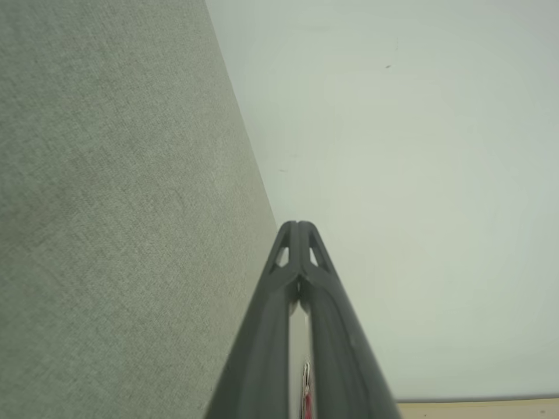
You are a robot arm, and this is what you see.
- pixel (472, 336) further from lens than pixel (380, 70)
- yep
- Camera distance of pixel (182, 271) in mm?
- 215 mm
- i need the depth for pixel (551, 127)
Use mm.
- 510 mm
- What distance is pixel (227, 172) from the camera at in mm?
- 322 mm
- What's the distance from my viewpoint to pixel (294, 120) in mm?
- 598 mm
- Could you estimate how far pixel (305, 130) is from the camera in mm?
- 608 mm
